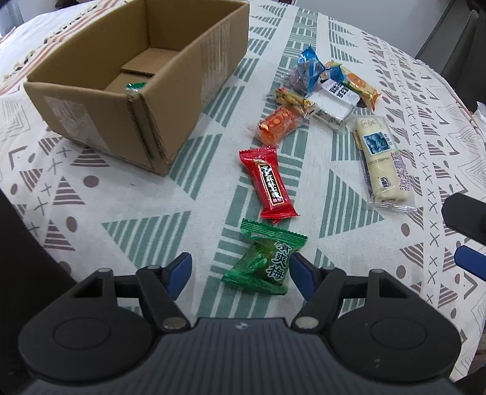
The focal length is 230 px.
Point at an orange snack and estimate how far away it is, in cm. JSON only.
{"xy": [278, 123], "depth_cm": 20.2}
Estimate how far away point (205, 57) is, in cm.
14.9
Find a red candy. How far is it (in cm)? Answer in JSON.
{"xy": [267, 184], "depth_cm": 18.3}
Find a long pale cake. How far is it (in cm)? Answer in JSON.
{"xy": [380, 161], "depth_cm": 19.7}
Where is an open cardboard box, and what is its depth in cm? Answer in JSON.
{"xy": [137, 76], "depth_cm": 22.9}
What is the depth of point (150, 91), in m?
0.105
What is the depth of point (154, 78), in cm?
10.6
